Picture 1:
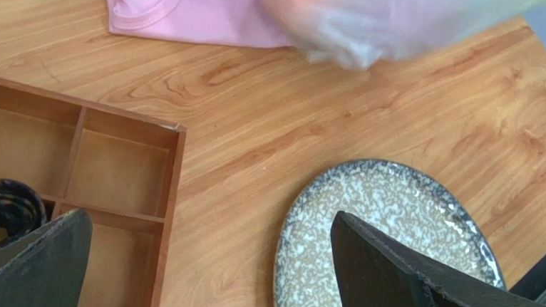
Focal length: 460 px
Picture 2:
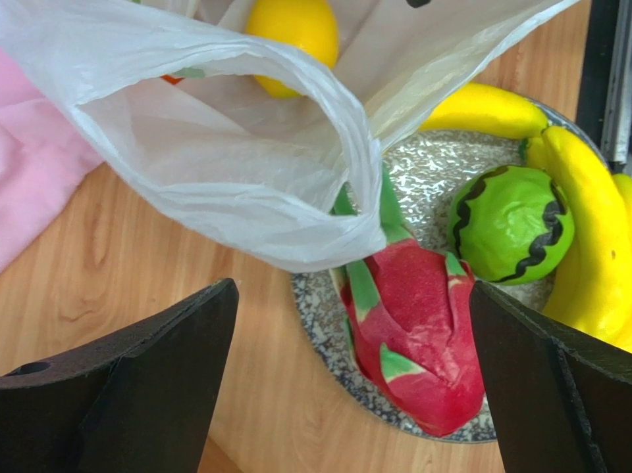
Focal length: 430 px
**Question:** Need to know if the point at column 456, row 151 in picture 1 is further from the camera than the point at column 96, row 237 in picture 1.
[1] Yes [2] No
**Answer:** [1]

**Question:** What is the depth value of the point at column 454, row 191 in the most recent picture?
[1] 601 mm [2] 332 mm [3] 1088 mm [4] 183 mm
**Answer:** [2]

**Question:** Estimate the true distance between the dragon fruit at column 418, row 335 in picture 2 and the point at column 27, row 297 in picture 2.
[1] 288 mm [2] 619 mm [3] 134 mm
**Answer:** [1]

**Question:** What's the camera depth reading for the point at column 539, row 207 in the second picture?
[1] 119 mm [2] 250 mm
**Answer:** [2]

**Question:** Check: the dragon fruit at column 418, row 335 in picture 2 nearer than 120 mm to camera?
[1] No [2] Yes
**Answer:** [1]

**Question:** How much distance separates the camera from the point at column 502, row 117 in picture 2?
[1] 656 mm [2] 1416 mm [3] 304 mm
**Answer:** [3]

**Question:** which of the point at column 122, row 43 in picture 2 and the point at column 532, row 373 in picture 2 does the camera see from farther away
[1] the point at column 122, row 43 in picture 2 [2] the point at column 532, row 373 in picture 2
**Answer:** [1]

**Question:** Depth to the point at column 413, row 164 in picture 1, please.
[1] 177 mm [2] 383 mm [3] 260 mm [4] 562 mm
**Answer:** [4]

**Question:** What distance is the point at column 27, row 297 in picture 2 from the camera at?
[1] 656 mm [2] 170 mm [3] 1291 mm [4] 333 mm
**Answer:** [4]

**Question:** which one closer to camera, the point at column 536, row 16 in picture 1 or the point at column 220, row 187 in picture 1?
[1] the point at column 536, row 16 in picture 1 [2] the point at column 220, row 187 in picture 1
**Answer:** [2]

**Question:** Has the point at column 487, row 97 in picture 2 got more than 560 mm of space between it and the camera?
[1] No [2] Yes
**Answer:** [1]

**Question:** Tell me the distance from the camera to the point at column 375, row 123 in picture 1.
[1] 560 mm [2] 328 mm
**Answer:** [1]

